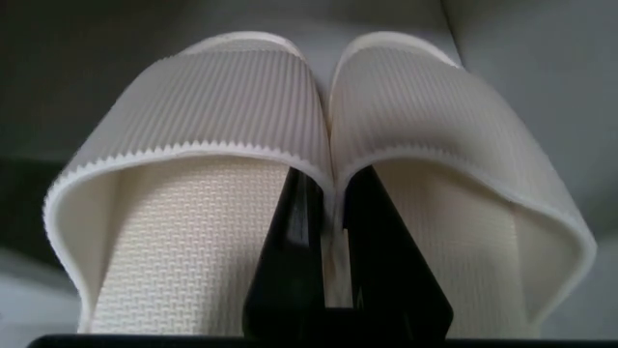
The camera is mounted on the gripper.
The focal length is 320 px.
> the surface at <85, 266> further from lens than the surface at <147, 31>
no
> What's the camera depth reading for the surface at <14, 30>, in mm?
About 210 millimeters.
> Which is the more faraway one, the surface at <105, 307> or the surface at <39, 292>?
The surface at <39, 292>.
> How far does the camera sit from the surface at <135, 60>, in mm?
Estimated at 209 millimeters.
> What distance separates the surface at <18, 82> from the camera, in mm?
I'd say 194 millimeters.
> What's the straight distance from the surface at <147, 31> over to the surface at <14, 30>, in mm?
83 millimeters
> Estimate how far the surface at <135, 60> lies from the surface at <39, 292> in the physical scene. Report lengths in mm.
Somewhere around 148 millimeters.
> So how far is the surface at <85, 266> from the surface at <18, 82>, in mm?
The distance is about 156 millimeters.
